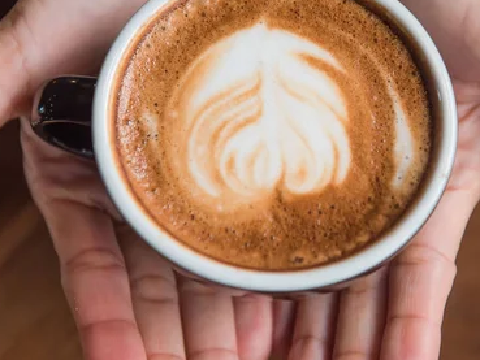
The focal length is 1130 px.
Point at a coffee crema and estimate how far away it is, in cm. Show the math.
Location: (271, 121)
Endpoints: (117, 92), (429, 150)
Size in the image = √((429 − 117)² + (150 − 92)²) = 317 px
Physical size ≈ 8.7 cm
Distance = focal length × physical size ÷ size in the image = 1130 × 8.7 ÷ 317 = 31.0 cm
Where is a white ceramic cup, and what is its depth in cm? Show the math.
Location: (99, 92)
Endpoints: (33, 120), (454, 155)
Size in the image = √((454 − 33)² + (155 − 120)²) = 422 px
Physical size ≈ 11.4 cm
Distance = focal length × physical size ÷ size in the image = 1130 × 11.4 ÷ 422 = 30.5 cm
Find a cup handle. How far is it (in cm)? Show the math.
Location: (65, 115)
Endpoints: (61, 77), (69, 151)
Size in the image = √((69 − 61)² + (151 − 77)²) = 74 px
Physical size ≈ 2.1 cm
Distance = focal length × physical size ÷ size in the image = 1130 × 2.1 ÷ 74 = 32.1 cm
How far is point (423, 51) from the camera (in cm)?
31.2
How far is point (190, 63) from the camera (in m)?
0.32
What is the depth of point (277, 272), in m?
0.29
